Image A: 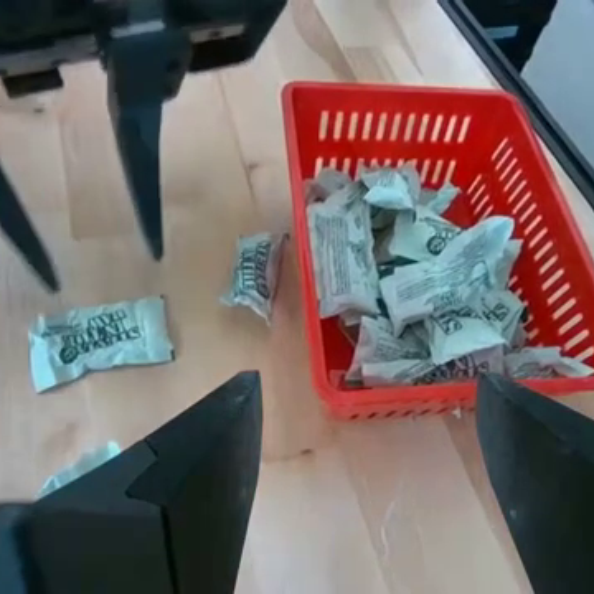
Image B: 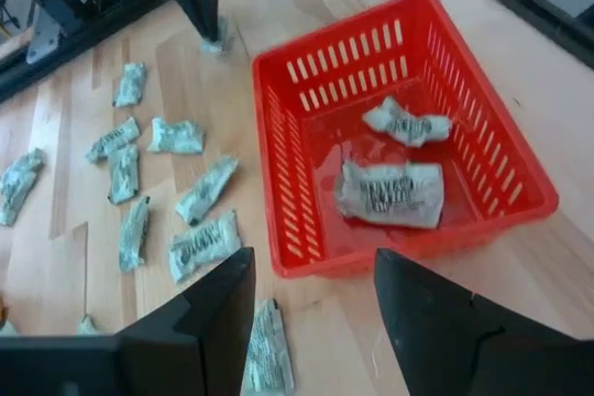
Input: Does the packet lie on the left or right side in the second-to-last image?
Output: Left.
